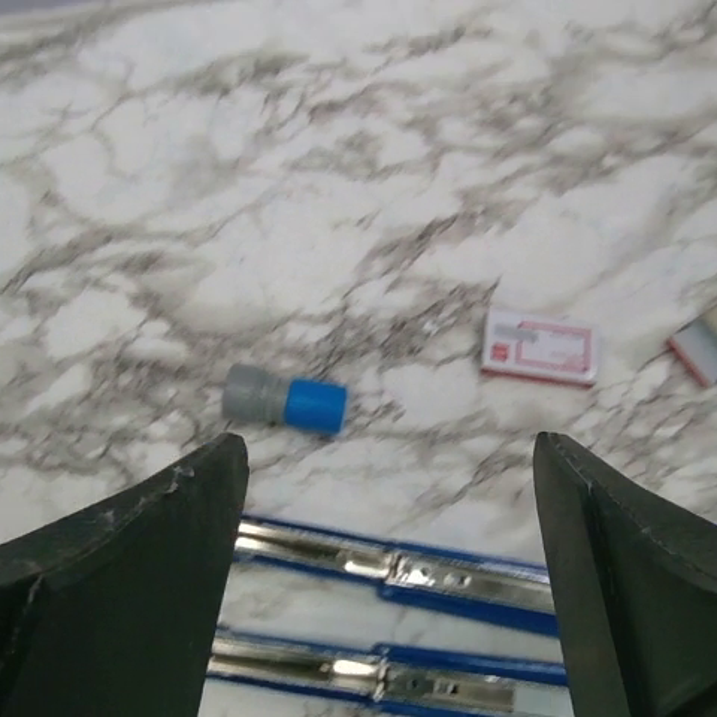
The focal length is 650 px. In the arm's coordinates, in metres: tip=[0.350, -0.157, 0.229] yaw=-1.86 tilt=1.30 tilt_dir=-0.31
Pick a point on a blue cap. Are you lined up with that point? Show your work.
Blue cap: at (314, 411)
Going straight down, the gripper lands at: (374, 563)
Gap right in the image ≈ -0.035 m
Gap up in the image ≈ 0.077 m
Image right, in the arm's axes = (cos(yaw), sin(yaw)) = (cos(-1.86), sin(-1.86)) = (-0.285, -0.958)
Image up, in the arm's axes = (-sin(yaw), cos(yaw)) = (0.958, -0.285)
Move = gap right × image right + gap up × image up = -0.035 × (-0.285, -0.958) + 0.077 × (0.958, -0.285) = (0.084, 0.012) m
Target = tip + move = (0.350, -0.157) + (0.084, 0.012) = (0.434, -0.145) m
Distance to move = √(0.084² + 0.012²) = 0.085 m
Lined up (within 0.02 m)? 0.085 ≥ 0.02, so no
